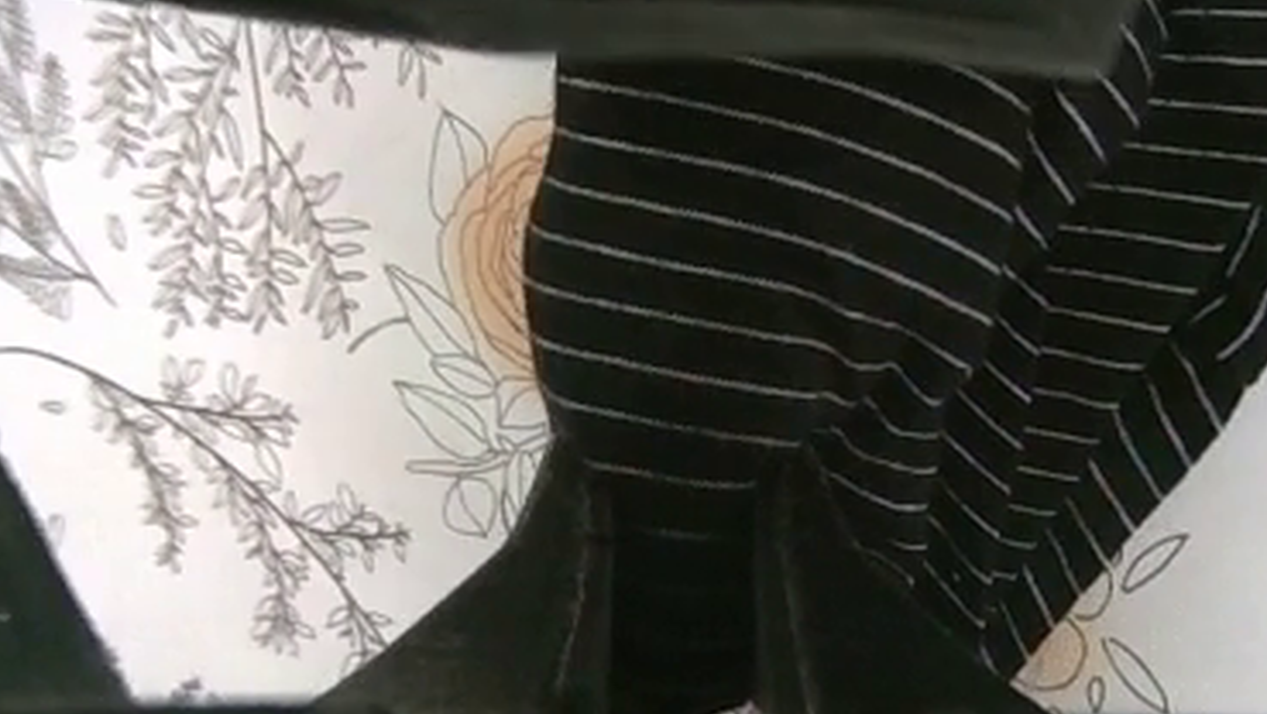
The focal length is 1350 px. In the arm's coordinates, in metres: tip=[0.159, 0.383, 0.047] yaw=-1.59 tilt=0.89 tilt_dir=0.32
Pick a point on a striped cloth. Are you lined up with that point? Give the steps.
Striped cloth: pixel (994, 293)
Going straight down, the gripper lands at: (791, 433)
Offset right in the image ≈ 0.033 m
Offset up in the image ≈ 0.021 m
Image right, in the arm's axes = (cos(yaw), sin(yaw)) = (cos(-1.59), sin(-1.59)) = (-0.019, -1.000)
Image up, in the arm's axes = (-sin(yaw), cos(yaw)) = (1.000, -0.019)
Move = offset right × image right + offset up × image up = 0.033 × (-0.019, -1.000) + 0.021 × (1.000, -0.019) = (0.020, -0.033) m
Target = tip + move = (0.159, 0.383) + (0.020, -0.033) = (0.179, 0.350) m
Distance to move = √(0.020² + (-0.033)²) = 0.039 m
Lined up (within 0.02 m)? 0.039 ≥ 0.02, so no
